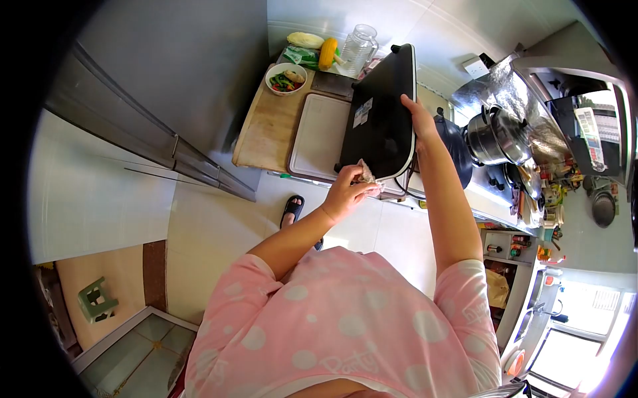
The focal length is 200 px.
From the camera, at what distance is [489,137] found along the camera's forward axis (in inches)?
26.38

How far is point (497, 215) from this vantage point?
3.009ft

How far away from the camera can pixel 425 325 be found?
0.715ft

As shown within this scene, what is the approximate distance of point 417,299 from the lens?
0.26m

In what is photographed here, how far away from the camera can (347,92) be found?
0.67m

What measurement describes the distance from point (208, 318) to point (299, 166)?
0.47 metres

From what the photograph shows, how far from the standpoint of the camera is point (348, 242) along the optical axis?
1.63 metres

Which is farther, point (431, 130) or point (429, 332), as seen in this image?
point (431, 130)

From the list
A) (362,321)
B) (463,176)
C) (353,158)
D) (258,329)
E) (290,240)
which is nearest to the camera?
(258,329)

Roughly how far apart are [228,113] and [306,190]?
0.82 m

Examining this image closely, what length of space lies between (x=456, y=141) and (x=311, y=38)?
69.0 cm

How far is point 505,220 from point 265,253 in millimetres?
1251

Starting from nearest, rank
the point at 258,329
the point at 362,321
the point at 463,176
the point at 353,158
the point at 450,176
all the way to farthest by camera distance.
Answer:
the point at 258,329 < the point at 362,321 < the point at 450,176 < the point at 353,158 < the point at 463,176

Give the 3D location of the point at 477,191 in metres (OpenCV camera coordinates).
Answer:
(0.739, -0.074, 0.891)

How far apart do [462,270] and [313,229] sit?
31.1 cm

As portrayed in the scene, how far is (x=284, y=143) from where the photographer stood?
0.61 m

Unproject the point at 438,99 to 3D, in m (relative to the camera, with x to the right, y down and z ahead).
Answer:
(0.487, -0.510, 0.799)

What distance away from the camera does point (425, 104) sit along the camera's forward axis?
78.6cm

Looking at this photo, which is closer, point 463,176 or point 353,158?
point 353,158

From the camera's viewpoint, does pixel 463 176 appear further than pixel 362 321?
Yes

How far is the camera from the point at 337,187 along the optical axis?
44.7cm

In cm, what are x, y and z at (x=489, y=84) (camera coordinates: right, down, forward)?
(68.6, -54.8, 60.5)

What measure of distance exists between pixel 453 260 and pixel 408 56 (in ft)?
1.54
